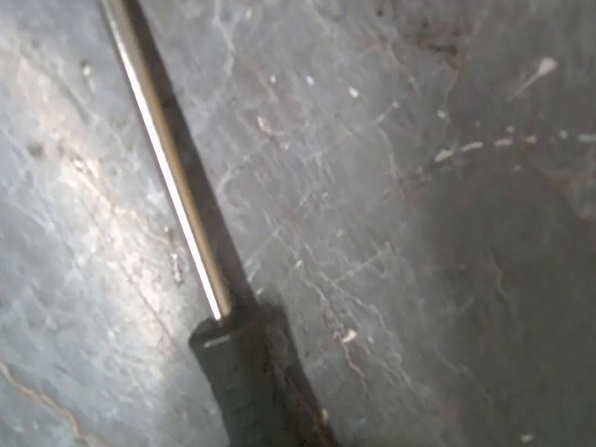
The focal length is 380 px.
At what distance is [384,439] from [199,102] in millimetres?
86

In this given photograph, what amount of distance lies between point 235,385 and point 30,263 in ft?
0.172

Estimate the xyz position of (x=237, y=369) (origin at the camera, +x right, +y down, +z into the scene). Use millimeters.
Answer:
(-13, 28, 76)

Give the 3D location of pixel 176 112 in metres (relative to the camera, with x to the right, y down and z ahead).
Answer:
(-0.026, -0.022, 0.081)

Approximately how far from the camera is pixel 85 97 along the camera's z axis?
0.080m

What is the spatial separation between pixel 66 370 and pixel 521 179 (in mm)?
112

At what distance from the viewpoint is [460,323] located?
3.49 inches

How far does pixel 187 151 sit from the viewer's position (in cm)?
8.2

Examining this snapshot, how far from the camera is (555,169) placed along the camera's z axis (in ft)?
0.277

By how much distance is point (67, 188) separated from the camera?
82mm

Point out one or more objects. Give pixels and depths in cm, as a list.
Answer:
- screwdriver (210, 279): 8.1 cm

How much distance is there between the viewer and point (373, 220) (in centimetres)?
8.5

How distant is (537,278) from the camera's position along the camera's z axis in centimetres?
8.8

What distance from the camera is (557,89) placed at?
0.082m
